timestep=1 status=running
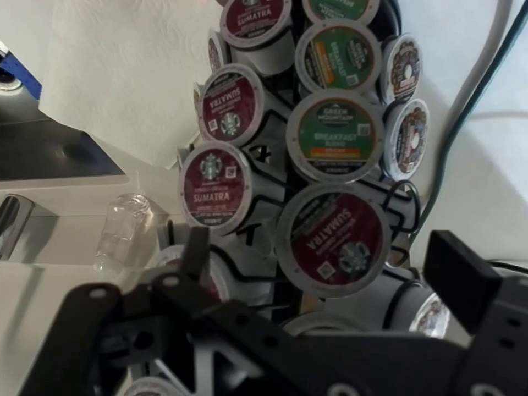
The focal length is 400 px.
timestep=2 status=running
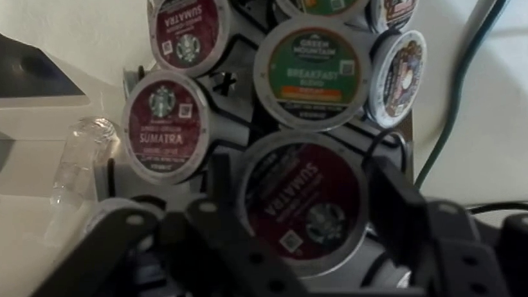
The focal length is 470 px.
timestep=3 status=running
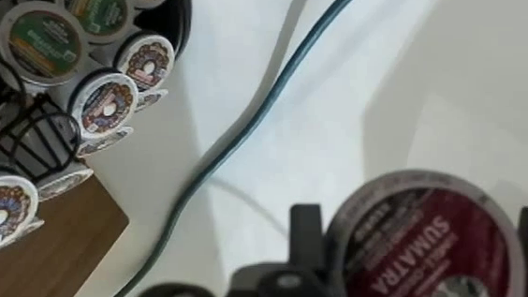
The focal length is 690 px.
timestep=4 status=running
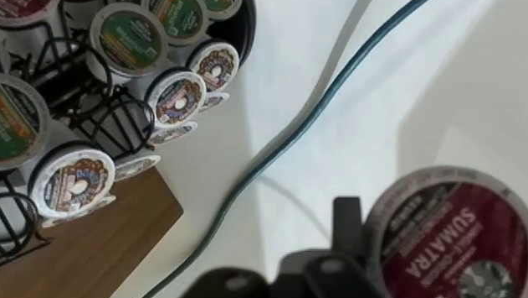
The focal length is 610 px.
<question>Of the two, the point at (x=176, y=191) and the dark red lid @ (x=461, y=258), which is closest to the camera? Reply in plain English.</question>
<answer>Closer: the dark red lid @ (x=461, y=258)</answer>
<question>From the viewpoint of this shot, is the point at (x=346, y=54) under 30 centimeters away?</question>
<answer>No</answer>
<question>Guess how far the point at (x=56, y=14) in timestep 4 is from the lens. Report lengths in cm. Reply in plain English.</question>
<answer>Around 38.7 centimeters.</answer>
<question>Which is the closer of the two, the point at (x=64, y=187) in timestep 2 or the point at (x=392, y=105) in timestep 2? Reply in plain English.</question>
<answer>That's the point at (x=392, y=105) in timestep 2.</answer>
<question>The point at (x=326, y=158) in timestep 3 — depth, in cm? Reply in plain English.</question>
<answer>Roughly 58.2 centimeters.</answer>
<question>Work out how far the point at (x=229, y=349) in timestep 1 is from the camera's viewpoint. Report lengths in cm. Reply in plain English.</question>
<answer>Roughly 8.4 centimeters.</answer>
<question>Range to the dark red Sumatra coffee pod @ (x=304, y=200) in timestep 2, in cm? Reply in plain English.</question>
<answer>16.9 centimeters from the camera.</answer>
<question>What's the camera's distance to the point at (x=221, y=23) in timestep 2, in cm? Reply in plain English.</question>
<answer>Somewhere near 19.6 centimeters.</answer>
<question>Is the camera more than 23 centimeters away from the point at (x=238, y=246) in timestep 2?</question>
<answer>No</answer>
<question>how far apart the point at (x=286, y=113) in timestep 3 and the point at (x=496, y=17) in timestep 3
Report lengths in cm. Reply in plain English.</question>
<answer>About 18.3 centimeters.</answer>
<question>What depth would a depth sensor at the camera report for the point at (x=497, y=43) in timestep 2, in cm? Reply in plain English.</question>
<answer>41.1 centimeters or so.</answer>
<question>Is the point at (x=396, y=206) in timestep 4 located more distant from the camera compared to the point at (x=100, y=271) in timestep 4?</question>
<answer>No</answer>
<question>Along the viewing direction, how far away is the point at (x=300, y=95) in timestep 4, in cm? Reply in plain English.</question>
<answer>Somewhere near 57.4 centimeters.</answer>
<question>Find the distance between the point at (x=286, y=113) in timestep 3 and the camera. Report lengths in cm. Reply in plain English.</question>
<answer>57.0 centimeters.</answer>
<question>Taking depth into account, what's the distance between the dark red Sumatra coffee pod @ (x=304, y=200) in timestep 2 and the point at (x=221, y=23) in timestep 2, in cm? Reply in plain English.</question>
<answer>They're about 8.2 centimeters apart.</answer>
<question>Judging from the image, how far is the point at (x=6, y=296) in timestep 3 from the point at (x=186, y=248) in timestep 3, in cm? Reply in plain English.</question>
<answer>About 19.3 centimeters.</answer>
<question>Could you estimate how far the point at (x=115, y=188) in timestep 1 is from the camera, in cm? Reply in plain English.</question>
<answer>Close to 63.0 centimeters.</answer>
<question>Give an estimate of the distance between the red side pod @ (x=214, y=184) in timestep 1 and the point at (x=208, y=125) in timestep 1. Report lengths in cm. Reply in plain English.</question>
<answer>approx 4.3 centimeters</answer>
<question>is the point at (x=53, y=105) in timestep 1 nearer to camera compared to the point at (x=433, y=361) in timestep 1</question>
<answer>No</answer>
